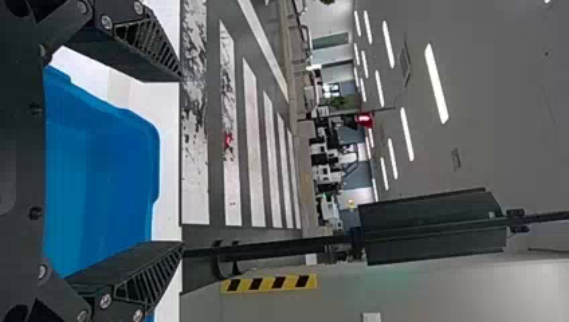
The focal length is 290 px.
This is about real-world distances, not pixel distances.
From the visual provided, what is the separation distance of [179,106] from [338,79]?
6.608m

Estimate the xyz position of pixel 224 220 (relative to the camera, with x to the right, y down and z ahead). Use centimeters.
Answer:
(-58.6, 56.1, 268.2)

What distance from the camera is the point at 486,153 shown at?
316.3cm

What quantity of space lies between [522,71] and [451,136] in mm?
1471

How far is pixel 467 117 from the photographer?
3500 mm

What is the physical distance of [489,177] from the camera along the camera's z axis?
3.150m

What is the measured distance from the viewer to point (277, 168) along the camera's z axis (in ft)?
16.813

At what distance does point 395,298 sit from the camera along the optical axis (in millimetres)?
2041

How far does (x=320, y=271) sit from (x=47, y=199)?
228.9 centimetres

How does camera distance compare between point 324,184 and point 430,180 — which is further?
point 324,184

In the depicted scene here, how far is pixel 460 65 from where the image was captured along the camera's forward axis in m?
3.539

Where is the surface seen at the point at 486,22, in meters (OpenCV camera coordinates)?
(2.046, -1.425, 2.982)

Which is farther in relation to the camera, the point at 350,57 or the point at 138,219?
the point at 350,57

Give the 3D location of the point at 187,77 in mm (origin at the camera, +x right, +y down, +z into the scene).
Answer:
(-820, -671, 2354)

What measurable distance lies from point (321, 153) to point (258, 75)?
4300 millimetres

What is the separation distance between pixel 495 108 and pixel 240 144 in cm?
274.4

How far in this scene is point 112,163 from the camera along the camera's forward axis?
44.9cm

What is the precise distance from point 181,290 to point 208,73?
1.914 metres

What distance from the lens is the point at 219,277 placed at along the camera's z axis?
7.828 feet

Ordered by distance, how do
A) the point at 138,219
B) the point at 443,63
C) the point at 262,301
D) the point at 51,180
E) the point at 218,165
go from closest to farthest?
the point at 51,180 → the point at 138,219 → the point at 262,301 → the point at 218,165 → the point at 443,63

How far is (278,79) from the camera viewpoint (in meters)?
6.239

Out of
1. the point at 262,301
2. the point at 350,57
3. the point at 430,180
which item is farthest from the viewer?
the point at 350,57

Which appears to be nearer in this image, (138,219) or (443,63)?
(138,219)
